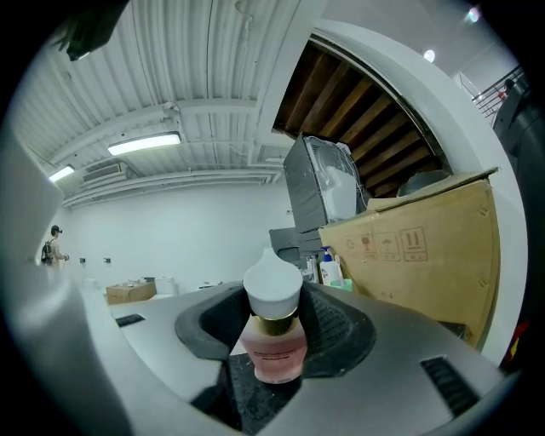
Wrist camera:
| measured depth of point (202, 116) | 1.38 m |
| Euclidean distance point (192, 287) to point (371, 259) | 2.74 m |
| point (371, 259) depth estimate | 0.28 m |
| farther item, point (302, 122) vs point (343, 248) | Point (302, 122) |
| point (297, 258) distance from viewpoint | 2.51 m |
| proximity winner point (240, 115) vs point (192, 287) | Point (240, 115) |
